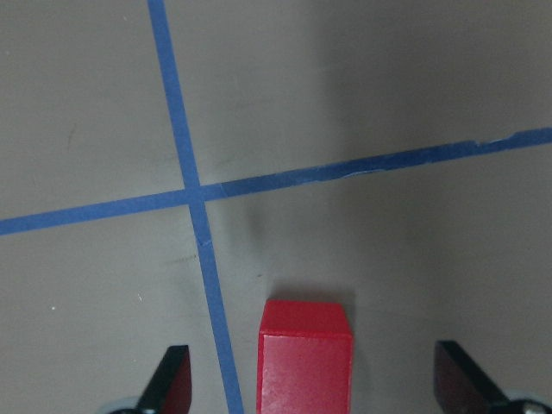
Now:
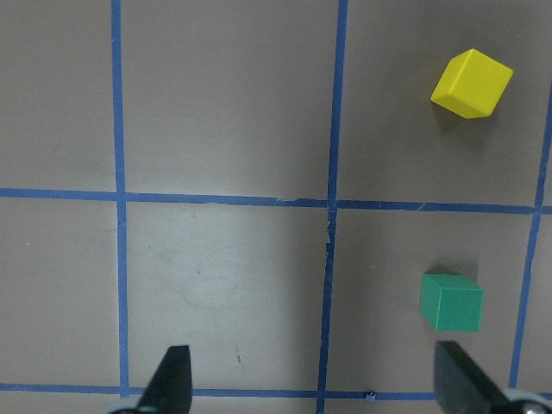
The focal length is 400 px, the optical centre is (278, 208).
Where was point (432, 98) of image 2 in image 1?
out of view
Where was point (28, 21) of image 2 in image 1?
out of view
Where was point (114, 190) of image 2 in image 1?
[180, 186]
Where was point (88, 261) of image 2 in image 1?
[158, 319]
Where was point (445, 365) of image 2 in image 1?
on the gripper
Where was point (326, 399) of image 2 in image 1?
out of view
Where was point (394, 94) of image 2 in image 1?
out of view
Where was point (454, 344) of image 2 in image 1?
on the gripper
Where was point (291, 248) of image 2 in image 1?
[515, 230]
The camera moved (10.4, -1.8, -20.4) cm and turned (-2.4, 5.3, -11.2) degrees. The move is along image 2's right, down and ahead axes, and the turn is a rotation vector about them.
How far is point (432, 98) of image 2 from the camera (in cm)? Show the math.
In image 1: out of view, so can't triangulate
Depth by eye ≈ 43.6 cm
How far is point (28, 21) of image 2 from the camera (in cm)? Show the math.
In image 1: out of view, so can't triangulate
Depth by eye ≈ 41.9 cm
